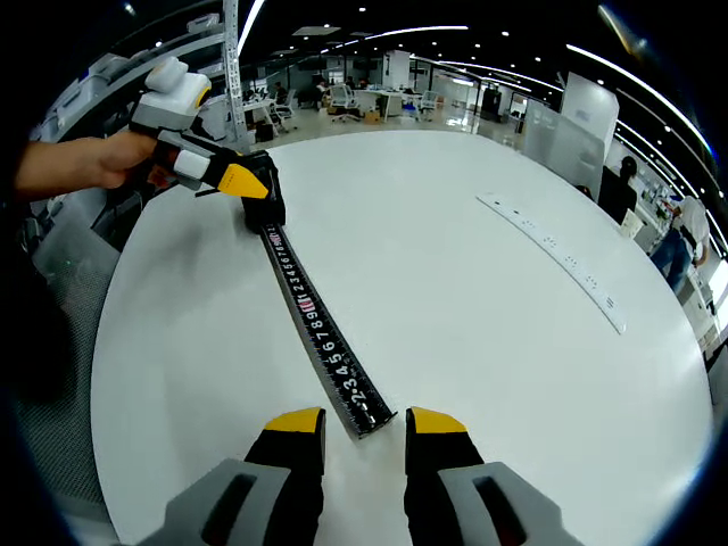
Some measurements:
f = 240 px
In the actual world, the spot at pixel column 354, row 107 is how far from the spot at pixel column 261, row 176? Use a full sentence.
The segment joining the spot at pixel column 354, row 107 and the spot at pixel column 261, row 176 has a length of 5050 mm.
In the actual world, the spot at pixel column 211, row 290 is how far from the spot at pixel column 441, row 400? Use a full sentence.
The segment joining the spot at pixel column 211, row 290 and the spot at pixel column 441, row 400 has a length of 218 mm.
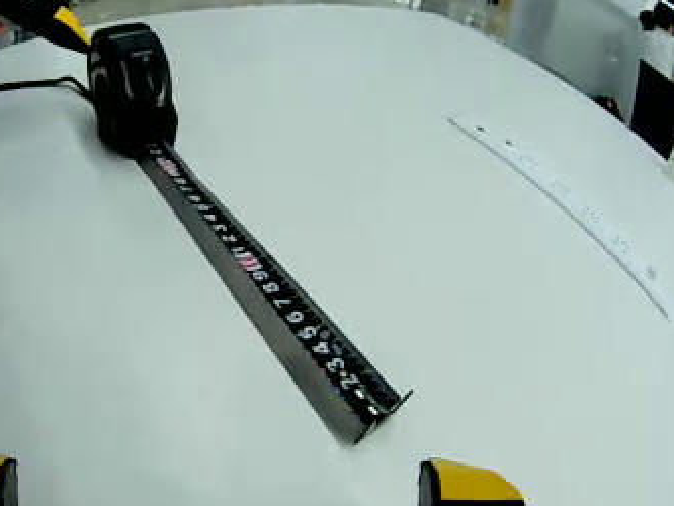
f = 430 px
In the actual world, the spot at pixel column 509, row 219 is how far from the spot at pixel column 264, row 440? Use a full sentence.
The segment joining the spot at pixel column 509, row 219 and the spot at pixel column 264, row 440 has a length of 242 mm.
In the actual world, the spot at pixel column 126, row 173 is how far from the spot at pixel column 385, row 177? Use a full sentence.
The segment joining the spot at pixel column 126, row 173 and the spot at pixel column 385, row 177 has a length of 180 mm.
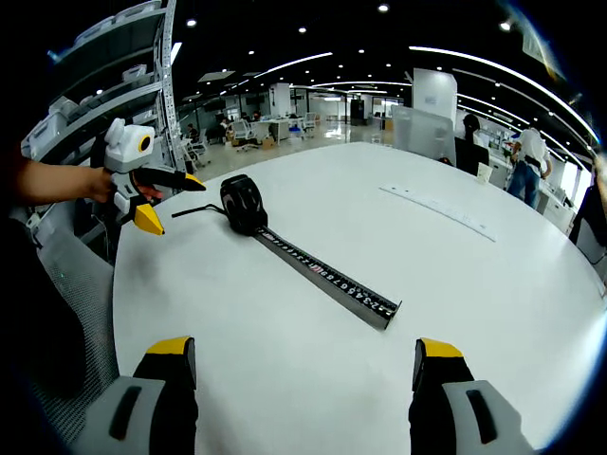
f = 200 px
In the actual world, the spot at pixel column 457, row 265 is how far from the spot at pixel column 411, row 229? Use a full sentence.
The segment joining the spot at pixel column 457, row 265 and the spot at pixel column 411, row 229 has a length of 100 mm.
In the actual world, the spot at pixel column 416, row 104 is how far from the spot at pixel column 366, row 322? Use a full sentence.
The segment joining the spot at pixel column 416, row 104 and the spot at pixel column 366, row 322 has a length of 5705 mm.
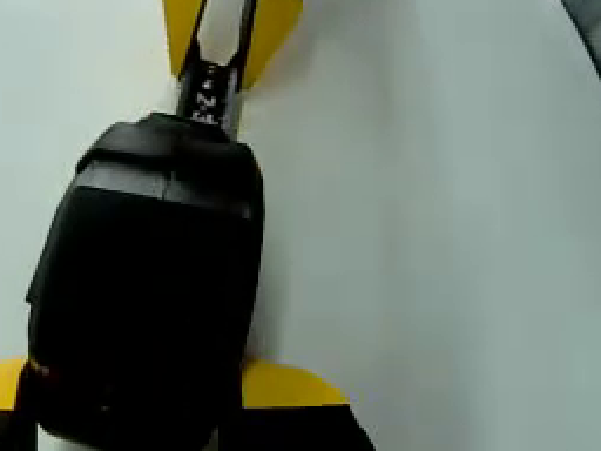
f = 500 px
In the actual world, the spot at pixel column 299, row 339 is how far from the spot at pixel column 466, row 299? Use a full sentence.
The segment joining the spot at pixel column 299, row 339 and the spot at pixel column 466, row 299 has a length of 77 mm.
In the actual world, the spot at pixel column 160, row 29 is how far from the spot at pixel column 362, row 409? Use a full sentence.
The segment joining the spot at pixel column 160, row 29 and the spot at pixel column 362, row 409 has a length of 204 mm.
